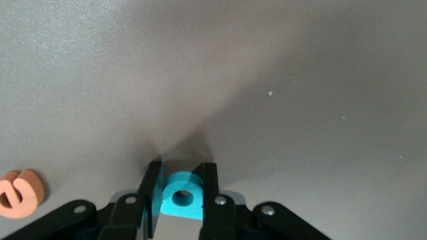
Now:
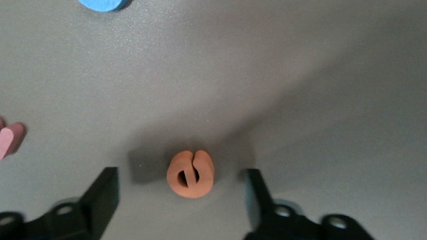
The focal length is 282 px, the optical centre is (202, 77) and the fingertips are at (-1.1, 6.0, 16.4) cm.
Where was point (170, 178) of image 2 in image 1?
out of view
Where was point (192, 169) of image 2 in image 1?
[13, 190]
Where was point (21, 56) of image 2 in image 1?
out of view
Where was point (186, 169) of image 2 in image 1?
[7, 190]
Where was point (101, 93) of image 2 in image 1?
out of view
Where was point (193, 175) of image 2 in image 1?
[15, 196]
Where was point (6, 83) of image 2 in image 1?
out of view
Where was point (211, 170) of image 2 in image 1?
[34, 190]
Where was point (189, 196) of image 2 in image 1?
[13, 217]
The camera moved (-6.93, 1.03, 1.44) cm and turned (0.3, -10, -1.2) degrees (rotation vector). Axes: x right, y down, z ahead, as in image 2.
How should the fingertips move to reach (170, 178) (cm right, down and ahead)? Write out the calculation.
Match in image 1: out of view, so can't triangulate
Depth: about 15.2 cm
Right of the camera = (x - centre x) * depth / focal length = (170 - 202) * 15.2 / 282 = -1.7 cm
Down from the camera = (y - centre y) * depth / focal length = (178 - 77) * 15.2 / 282 = 5.4 cm
From the fingertips = (right, down, depth) - fingertips = (-1.7, 5.4, 15.2) - (-1.1, 6.0, 16.4) = (-0.6, -0.6, -1.2) cm
Between the fingers? yes
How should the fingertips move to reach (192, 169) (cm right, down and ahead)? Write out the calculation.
Match in image 1: (13, 190)
Lens distortion: small
Corrected for the turn = (13, 190) rotated by (-0.3, 10, 1.2) degrees = (75, 178)
Disparity in x = 75 - 192 = -117 px
Pixels from centre = 75 - 202 = -127 px
Depth = (focal length * move right - pixels from centre * move ahead) / disparity = (282 * (-6.93) - (-127) * 1.44) / (-117) = (-1954.26 - (-182.88)) / (-117) = -1771.38 / (-117) = 15.1 cm
Right of the camera = (x - centre x) * depth / focal length = (192 - 202) * 15.1 / 282 = -0.5 cm
Down from the camera = (y - centre y) * depth / focal length = (169 - 77) * 15.1 / 282 = 4.9 cm
From the fingertips = (right, down, depth) - fingertips = (-0.5, 4.9, 15.1) - (-1.1, 6.0, 16.4) = (0.6, -1.1, -1.3) cm
Between the fingers? maybe
